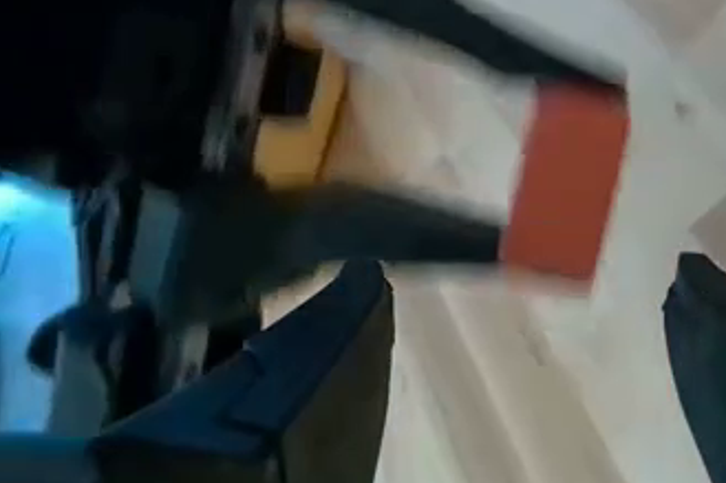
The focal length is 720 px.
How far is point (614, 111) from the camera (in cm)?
13.5
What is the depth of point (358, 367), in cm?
8.1
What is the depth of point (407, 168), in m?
0.47
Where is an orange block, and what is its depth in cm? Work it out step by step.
Pixel: (594, 111)
Opposite edges: (547, 271), (587, 90)
Apparent span = sqrt((587 - 547)^2 + (271 - 90)^2) = 185 px
Actual span: about 3.5 cm
Distance from the camera = focal length * actual span / apparent span = 720 * 3.5 / 185 = 13.6 cm
